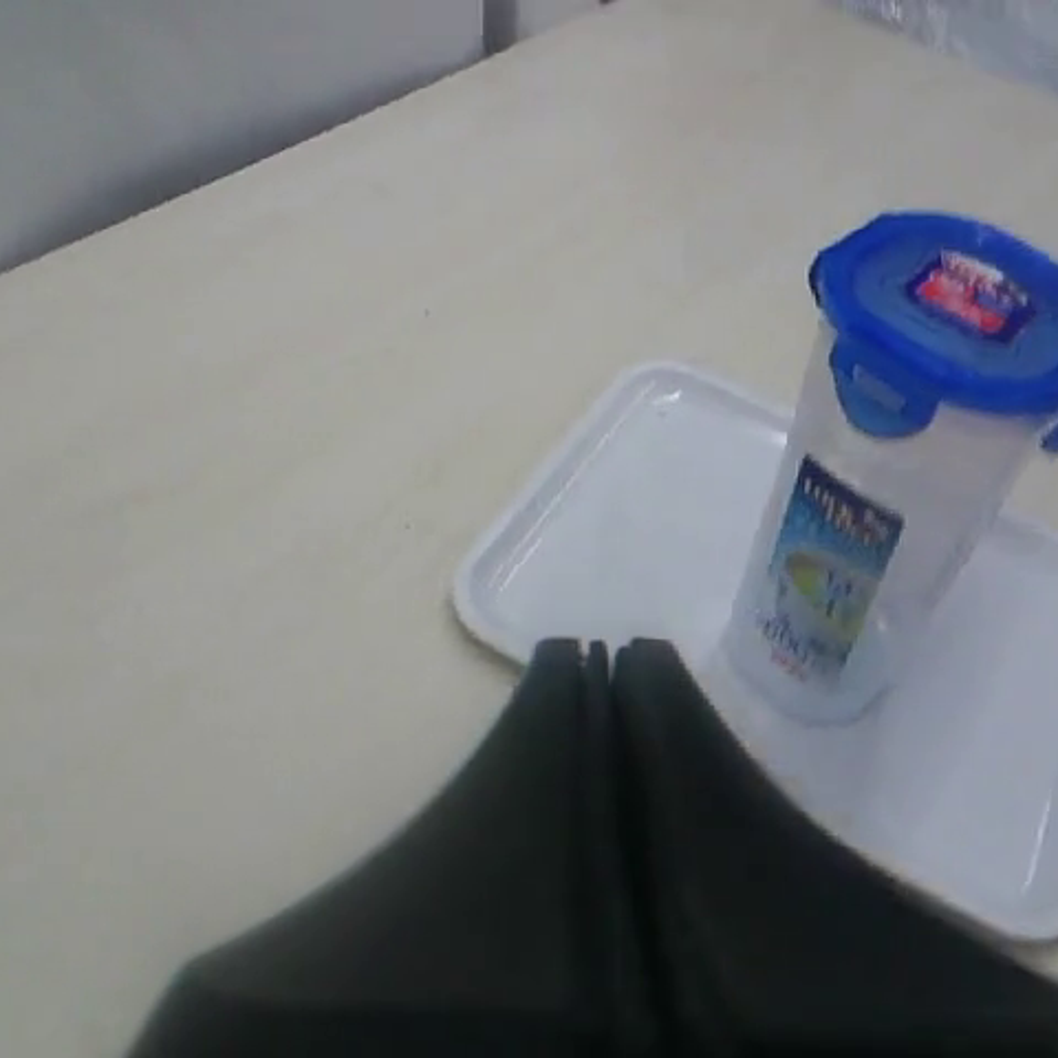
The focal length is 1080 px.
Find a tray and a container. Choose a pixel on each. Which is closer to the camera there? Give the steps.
Tray: at (970, 783), depth ≈ 41.0 cm
Container: at (966, 353), depth ≈ 30.7 cm
Comparison: 30.7 < 41.0
Closer to the camera: container
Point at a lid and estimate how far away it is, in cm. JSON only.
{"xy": [946, 309], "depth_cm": 32.1}
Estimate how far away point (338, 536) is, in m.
0.445
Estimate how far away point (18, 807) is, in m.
0.348
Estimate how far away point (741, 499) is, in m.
0.496
